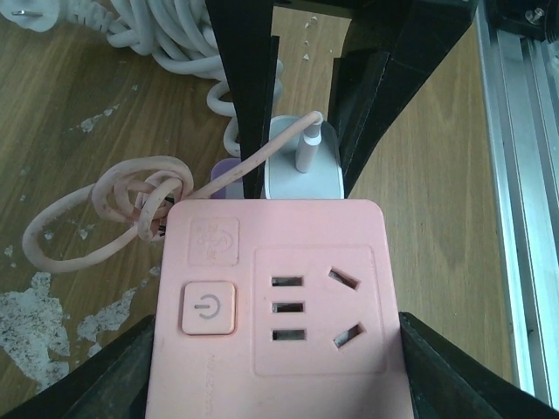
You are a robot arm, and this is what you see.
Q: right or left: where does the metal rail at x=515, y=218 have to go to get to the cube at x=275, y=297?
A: left
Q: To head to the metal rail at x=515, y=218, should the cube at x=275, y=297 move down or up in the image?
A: up
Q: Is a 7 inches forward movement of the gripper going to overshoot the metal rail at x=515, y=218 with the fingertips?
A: yes
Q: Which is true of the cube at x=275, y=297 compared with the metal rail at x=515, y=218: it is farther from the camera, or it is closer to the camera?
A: closer
